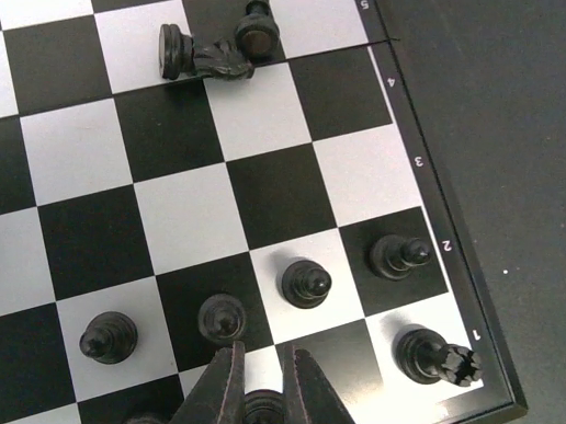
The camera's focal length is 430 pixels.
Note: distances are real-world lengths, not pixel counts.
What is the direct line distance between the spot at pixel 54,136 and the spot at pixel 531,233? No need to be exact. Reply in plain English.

My estimate is 18 cm.

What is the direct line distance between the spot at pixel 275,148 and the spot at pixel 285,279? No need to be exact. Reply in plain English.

My estimate is 5 cm.

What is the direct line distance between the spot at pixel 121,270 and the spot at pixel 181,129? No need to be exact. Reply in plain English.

My estimate is 5 cm.

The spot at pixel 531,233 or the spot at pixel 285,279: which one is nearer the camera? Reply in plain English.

The spot at pixel 285,279, by the look of it.

